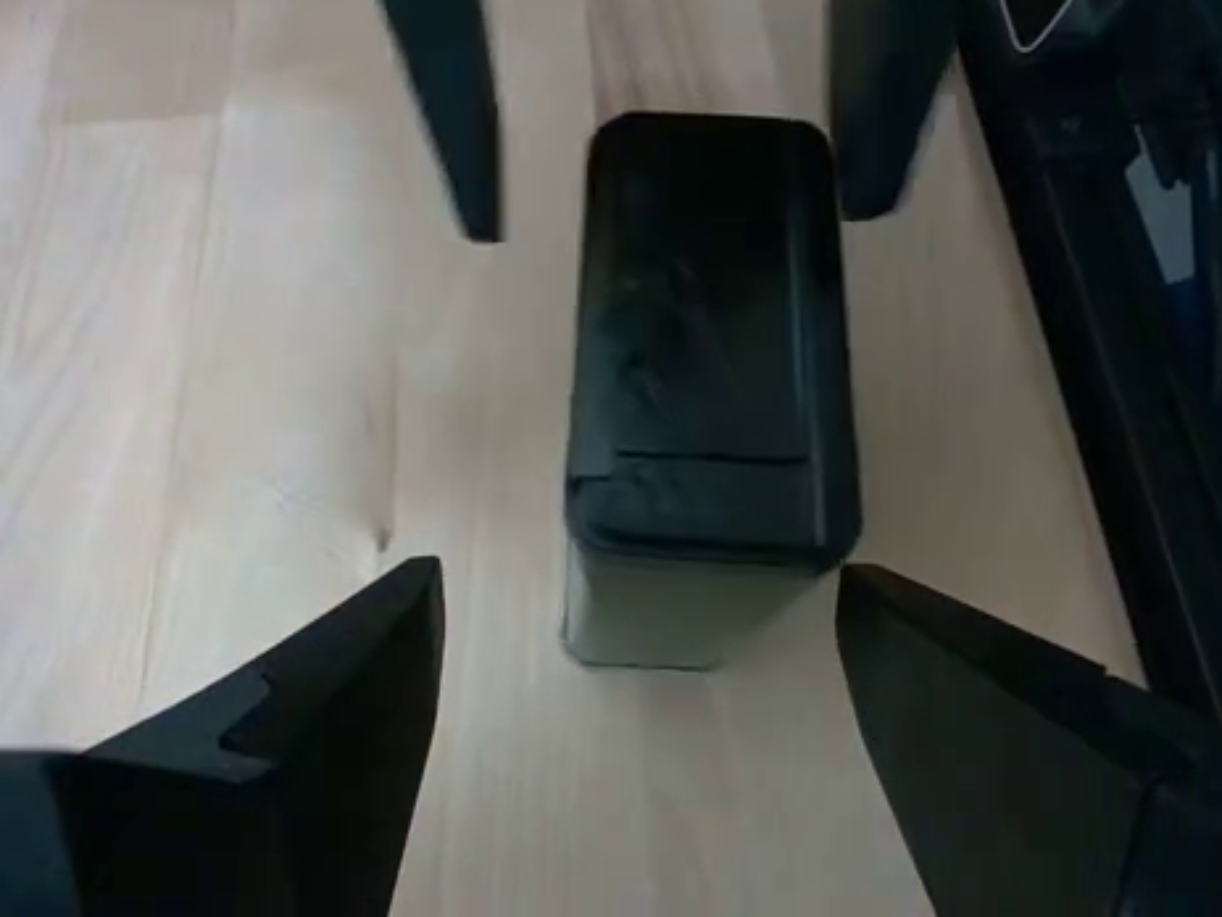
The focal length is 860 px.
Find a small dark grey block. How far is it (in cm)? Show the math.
Pixel: (717, 364)
Endpoints: (571, 388), (848, 393)
Size in the image = √((848 - 571)² + (393 - 388)²) = 277 px
Physical size ≈ 3.0 cm
Distance = focal length · physical size / size in the image = 860 · 3.0 / 277 = 9.3 cm
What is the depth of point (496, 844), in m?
0.15
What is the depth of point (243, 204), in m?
0.21
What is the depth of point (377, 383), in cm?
18.9
